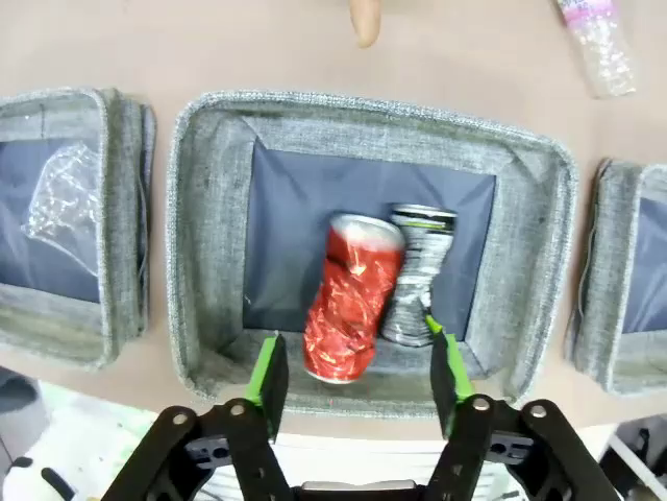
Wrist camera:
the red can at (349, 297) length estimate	12.7 cm
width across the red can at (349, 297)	4.9 cm
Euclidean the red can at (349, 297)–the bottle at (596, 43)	32.9 cm
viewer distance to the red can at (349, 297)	25.9 cm
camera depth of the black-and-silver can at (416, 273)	27.9 cm
